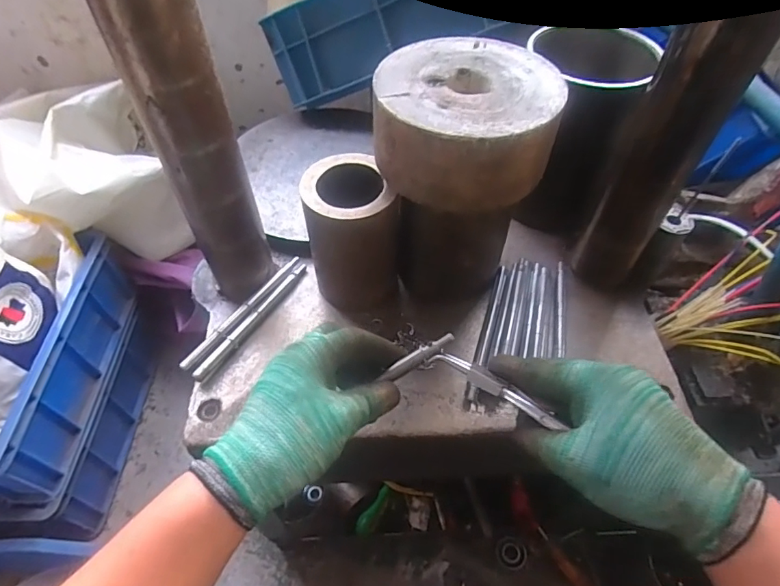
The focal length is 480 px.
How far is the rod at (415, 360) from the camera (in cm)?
35.3
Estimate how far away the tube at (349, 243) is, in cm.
47.0
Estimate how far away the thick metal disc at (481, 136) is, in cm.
39.0
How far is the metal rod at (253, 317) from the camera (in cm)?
48.6
